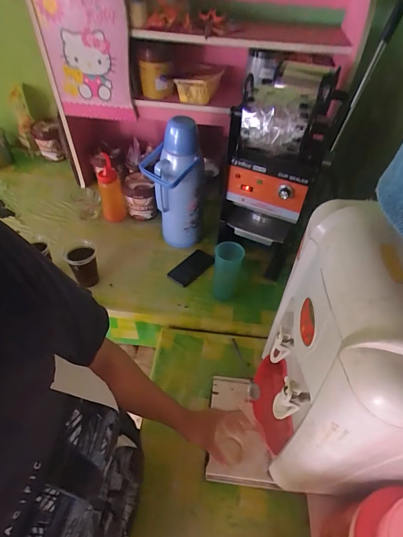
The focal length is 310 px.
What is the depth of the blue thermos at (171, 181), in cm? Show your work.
Opposite edges: (168, 120), (191, 246)
Real span across the view ≈ 37.1 cm
Span in the image = √((191 − 168)² + (246 − 120)²) = 128 px
Distance from the camera = focal length × real span / span in the image = 310 × 37.1 / 128 = 89.9 cm
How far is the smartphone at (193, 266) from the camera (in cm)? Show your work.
Opposite edges: (174, 282), (209, 254)
Real span across the view ≈ 13.8 cm
Span in the image = √((209 − 174)² + (282 − 254)²) = 45 px
Distance from the camera = focal length × real span / span in the image = 310 × 13.8 / 45 = 95.1 cm
